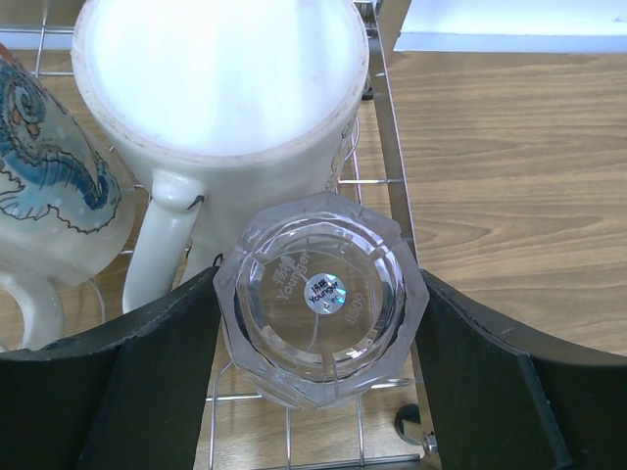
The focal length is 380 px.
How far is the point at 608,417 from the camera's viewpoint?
0.170 ft

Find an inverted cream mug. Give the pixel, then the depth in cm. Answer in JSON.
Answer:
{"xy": [220, 78], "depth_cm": 12.6}

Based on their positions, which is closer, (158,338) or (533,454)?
(533,454)

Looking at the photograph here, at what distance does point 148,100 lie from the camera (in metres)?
0.119

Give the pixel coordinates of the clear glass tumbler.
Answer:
[318,337]

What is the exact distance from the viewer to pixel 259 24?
0.443ft

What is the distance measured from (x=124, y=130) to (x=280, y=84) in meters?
0.051

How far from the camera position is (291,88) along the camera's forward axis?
12.9 cm

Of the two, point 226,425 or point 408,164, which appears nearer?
point 226,425

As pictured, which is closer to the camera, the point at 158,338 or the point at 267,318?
the point at 158,338

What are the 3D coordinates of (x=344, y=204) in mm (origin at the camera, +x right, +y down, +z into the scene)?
(9, -11, 129)

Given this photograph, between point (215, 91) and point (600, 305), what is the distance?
318 mm

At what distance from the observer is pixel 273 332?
0.409ft

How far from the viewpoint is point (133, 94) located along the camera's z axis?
0.389ft

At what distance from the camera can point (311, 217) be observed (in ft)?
0.414

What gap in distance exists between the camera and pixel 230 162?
0.386 ft

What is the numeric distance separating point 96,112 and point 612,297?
14.10 inches

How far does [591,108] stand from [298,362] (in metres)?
0.408

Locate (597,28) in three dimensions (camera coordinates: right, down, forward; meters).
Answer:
(0.265, -0.199, 0.361)
